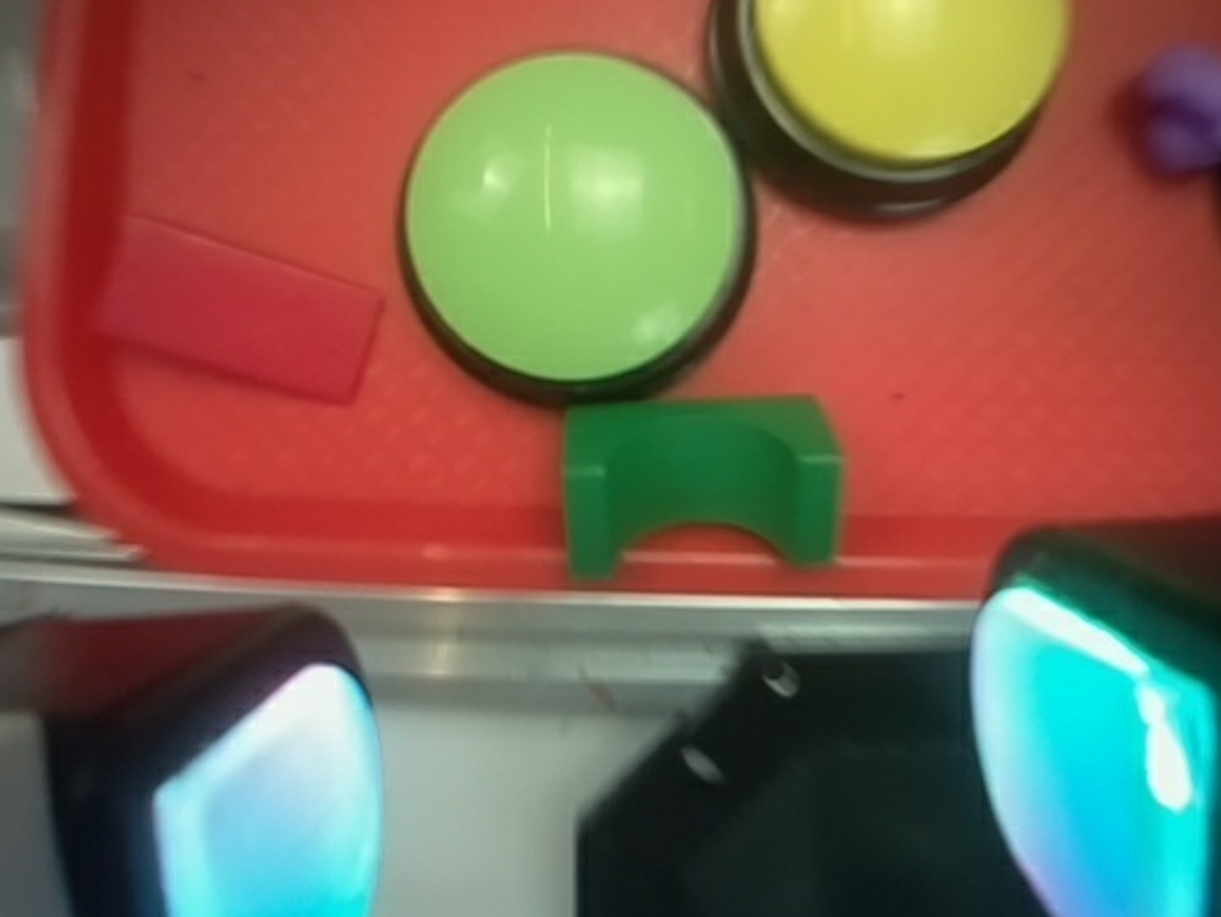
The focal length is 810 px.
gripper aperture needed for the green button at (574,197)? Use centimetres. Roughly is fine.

7 centimetres

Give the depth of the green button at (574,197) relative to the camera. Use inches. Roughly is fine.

7 inches

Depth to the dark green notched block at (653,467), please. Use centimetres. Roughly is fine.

19 centimetres

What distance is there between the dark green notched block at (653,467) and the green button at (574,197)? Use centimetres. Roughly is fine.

6 centimetres

